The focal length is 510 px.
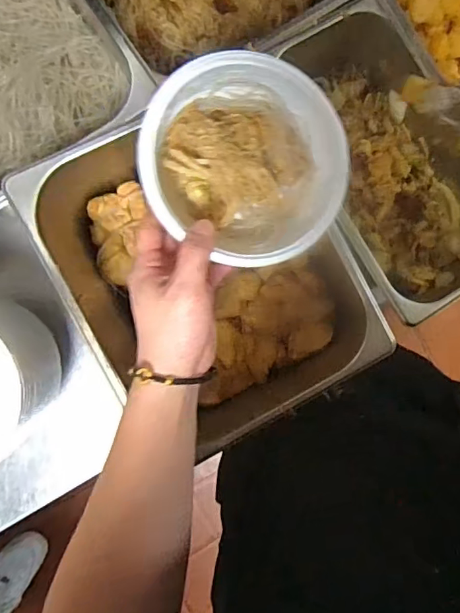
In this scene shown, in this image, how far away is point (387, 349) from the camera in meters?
0.49

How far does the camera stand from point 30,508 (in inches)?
26.68

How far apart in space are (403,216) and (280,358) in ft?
0.74

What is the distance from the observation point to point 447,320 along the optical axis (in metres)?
1.36

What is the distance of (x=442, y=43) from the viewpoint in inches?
21.60

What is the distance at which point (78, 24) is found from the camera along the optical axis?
59.8cm

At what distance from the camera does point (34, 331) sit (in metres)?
0.58

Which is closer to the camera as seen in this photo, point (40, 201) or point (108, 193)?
point (40, 201)

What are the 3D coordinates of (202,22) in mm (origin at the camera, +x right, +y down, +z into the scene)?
(-29, -335, 580)

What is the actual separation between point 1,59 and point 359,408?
1.884ft

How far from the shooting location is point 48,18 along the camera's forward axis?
1.958 feet

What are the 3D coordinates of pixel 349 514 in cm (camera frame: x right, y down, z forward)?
(14.3, 23.7, 59.4)

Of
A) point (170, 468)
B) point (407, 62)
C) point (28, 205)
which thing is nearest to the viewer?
point (170, 468)

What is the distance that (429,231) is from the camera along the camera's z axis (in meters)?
0.57

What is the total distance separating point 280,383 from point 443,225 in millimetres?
268

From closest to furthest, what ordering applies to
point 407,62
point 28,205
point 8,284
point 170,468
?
1. point 170,468
2. point 28,205
3. point 407,62
4. point 8,284

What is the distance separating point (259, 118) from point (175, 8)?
0.837 feet

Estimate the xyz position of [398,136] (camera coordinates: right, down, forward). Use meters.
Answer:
(0.202, -0.203, 0.562)

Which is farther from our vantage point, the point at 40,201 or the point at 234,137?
the point at 40,201

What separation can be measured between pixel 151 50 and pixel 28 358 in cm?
35.7

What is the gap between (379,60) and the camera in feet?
1.87

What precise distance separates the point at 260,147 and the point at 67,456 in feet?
1.55

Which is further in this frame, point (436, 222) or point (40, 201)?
point (436, 222)
